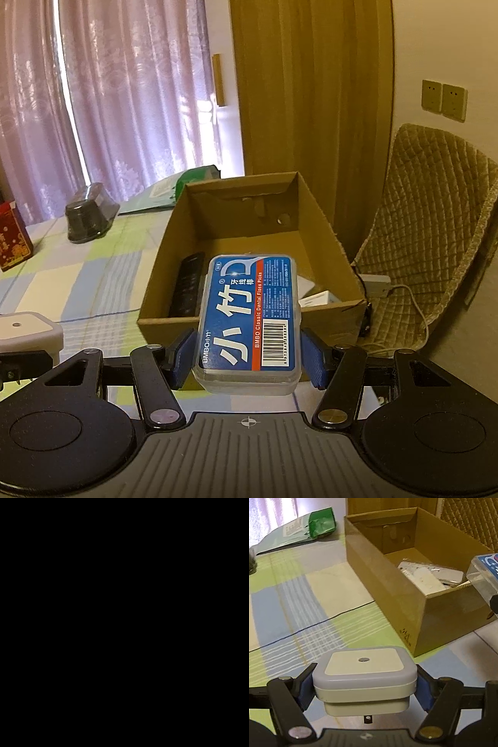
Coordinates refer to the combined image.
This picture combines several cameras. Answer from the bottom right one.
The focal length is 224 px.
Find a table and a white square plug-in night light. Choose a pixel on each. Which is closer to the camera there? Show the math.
Table: at (251, 618), depth ≈ 43.1 cm
White square plug-in night light: at (364, 677), depth ≈ 11.4 cm
Compare the depths: 11.4 < 43.1
Answer: white square plug-in night light
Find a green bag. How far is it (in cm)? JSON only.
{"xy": [308, 526], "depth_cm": 63.6}
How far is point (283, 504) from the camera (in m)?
1.334
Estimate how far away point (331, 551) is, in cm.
62.3
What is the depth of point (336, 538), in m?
0.685
